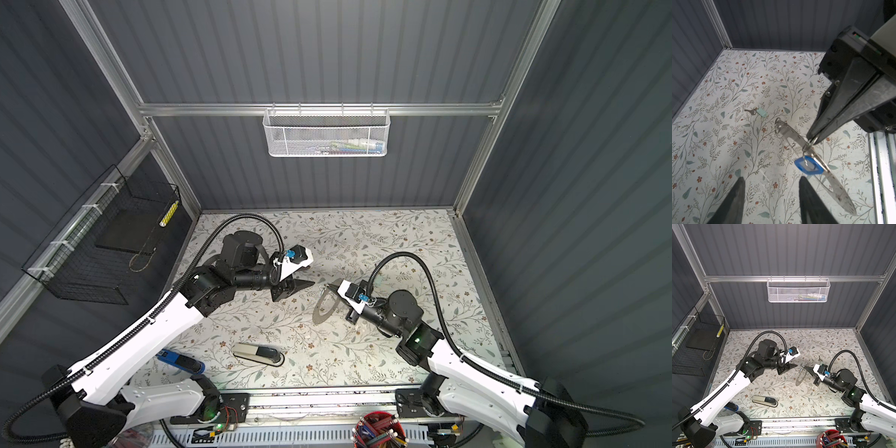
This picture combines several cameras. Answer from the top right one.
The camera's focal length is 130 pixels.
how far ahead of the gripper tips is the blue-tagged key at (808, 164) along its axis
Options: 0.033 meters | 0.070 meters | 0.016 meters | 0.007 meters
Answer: 0.033 meters
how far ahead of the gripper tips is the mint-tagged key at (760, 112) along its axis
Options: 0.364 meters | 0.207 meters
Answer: 0.364 meters
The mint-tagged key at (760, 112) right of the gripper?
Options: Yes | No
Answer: No
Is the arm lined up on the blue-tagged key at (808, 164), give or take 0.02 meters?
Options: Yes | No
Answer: No
